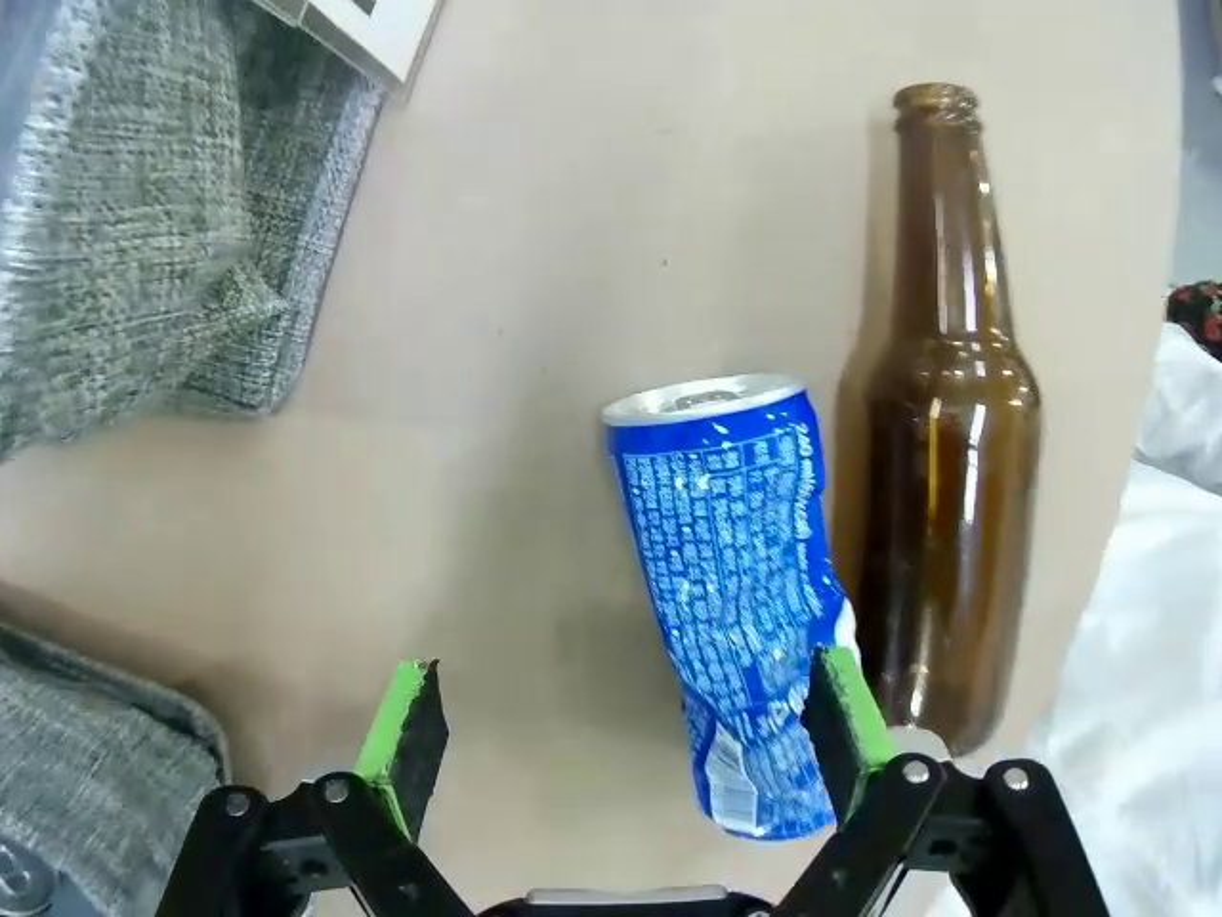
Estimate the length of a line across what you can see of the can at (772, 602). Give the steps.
Actual span ≈ 4.6 cm
Endpoints: (660, 631), (840, 586)
Span in the image = sqrt((840 - 660)^2 + (631 - 586)^2) = 186 px
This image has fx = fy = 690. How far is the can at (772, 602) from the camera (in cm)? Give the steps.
Depth = focal length * actual span / span in the image = 690 * 4.6 / 186 = 17.1 cm
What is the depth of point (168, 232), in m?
0.10
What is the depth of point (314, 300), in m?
0.17
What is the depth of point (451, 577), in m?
0.19
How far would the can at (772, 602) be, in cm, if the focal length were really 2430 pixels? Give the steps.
Depth = focal length * actual span / span in the image = 2430 * 4.6 / 186 = 60.1 cm
